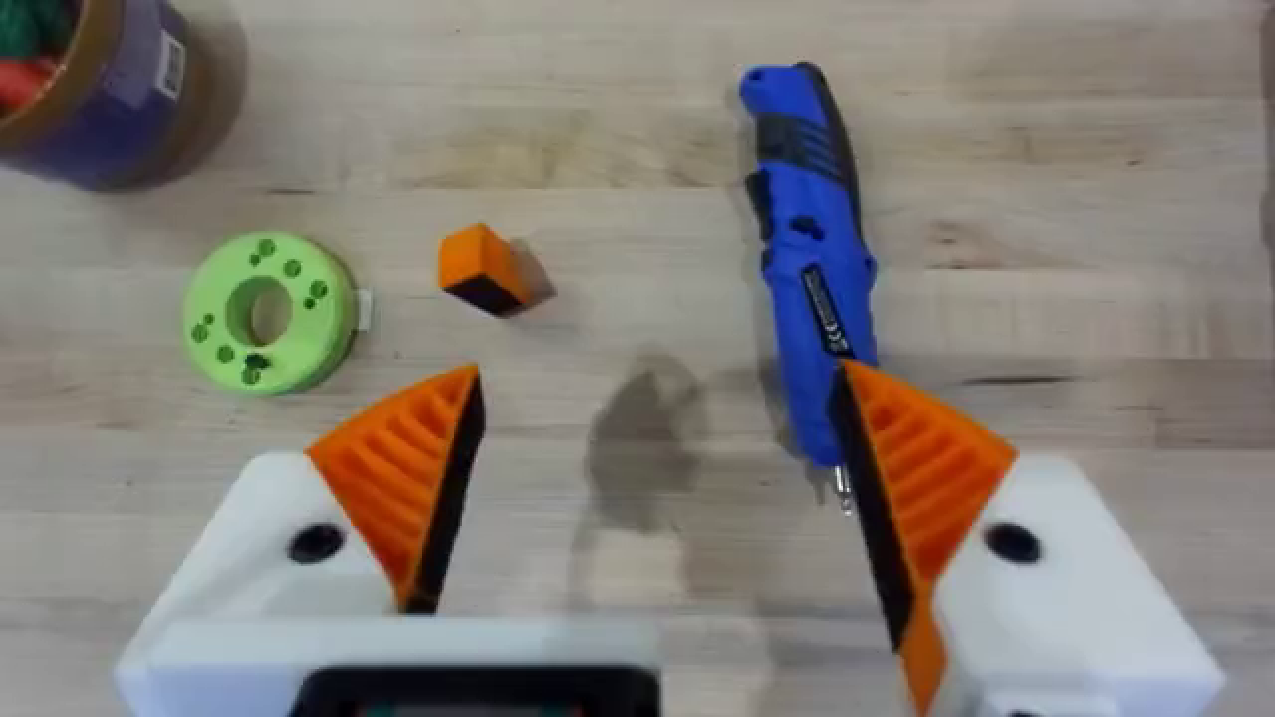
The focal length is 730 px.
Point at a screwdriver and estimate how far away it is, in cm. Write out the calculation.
Pixel: (807, 249)
Edge pixels: (763, 272), (869, 253)
Apparent size = sqrt((869 - 763)^2 + (272 - 253)^2) = 108 px
True size ≈ 5.2 cm
Depth = focal length * true size / apparent size = 730 * 5.2 / 108 = 35.1 cm
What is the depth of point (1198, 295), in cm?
37.6
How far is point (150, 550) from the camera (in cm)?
39.9
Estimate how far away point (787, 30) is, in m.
0.406
